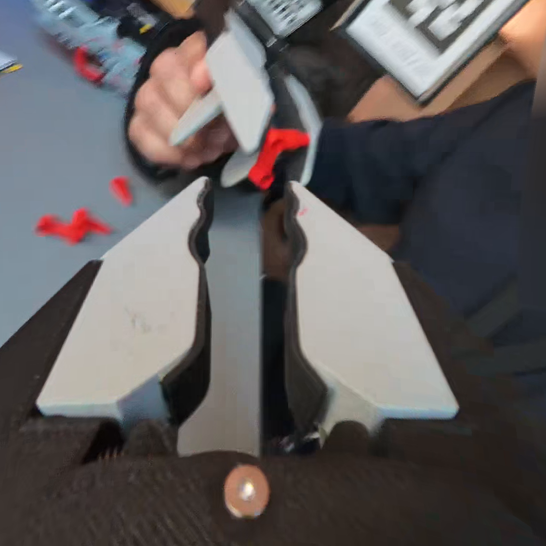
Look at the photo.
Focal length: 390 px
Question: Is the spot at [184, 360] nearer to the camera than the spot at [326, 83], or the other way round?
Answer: the spot at [184, 360]

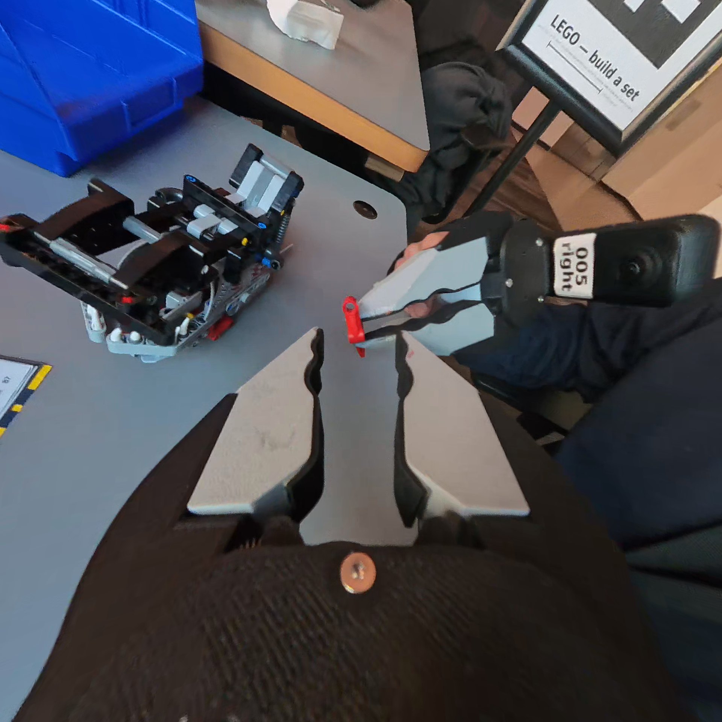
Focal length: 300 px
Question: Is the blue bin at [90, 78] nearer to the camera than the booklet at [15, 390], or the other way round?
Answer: the booklet

